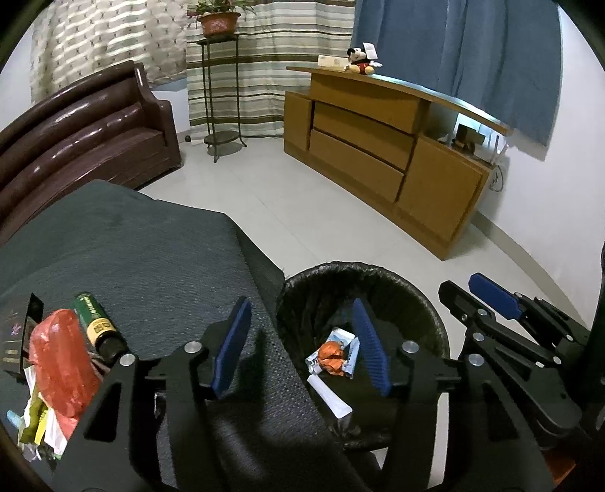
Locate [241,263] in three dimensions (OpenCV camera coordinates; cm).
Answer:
(-4.8, 1.4, 17.6)

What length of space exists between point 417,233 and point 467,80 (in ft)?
3.132

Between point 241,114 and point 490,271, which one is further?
point 241,114

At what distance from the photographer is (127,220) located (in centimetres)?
22.5

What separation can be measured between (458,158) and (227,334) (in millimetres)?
942

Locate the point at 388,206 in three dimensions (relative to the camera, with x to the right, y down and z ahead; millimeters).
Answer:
(428, -196, 1109)

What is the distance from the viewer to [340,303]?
34.5cm

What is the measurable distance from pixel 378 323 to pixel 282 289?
203 millimetres

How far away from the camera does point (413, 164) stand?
0.874 meters

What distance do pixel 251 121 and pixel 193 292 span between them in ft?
6.401

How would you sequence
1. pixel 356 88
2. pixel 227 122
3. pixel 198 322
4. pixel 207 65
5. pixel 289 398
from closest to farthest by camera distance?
pixel 289 398 → pixel 198 322 → pixel 356 88 → pixel 207 65 → pixel 227 122

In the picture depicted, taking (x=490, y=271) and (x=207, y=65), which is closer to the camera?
(x=490, y=271)

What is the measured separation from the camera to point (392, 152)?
36.86 inches

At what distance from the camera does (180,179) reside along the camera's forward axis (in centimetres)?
138.1

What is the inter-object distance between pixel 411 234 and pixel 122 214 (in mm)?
1123

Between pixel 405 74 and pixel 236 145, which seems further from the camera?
pixel 236 145

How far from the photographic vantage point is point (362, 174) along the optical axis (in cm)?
115.5

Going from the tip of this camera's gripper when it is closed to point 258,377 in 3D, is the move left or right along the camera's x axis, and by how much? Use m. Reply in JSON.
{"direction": "left", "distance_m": 0.025}

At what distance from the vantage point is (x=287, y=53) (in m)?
1.339

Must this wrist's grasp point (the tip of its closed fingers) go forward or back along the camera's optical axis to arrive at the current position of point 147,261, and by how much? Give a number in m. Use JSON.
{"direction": "forward", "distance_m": 0.035}

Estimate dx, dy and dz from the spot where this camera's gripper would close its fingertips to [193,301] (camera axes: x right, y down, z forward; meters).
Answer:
(-0.076, 0.004, 0.015)

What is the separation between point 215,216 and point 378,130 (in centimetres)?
97.6

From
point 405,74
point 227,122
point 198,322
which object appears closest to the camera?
point 198,322

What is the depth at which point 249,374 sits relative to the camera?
0.116 metres

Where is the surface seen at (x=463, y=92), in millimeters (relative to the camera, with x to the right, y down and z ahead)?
(895, -854, 866)

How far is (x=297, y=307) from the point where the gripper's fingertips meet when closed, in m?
0.190

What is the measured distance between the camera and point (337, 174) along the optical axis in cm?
132.8
